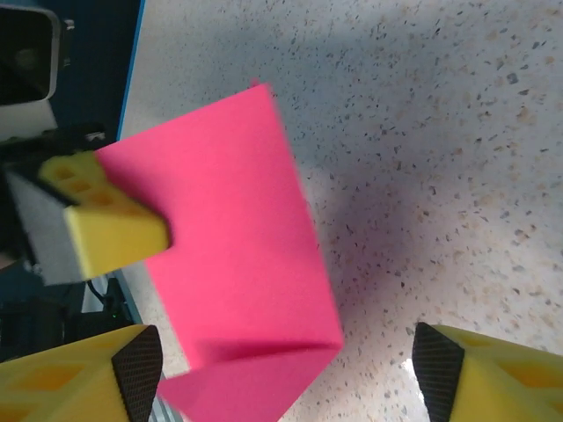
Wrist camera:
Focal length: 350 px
gripper advance to level with the paper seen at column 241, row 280 (centimeters): 4.6
the paper lateral offset from jaws (centimeters; use signs: + is right): -1.9
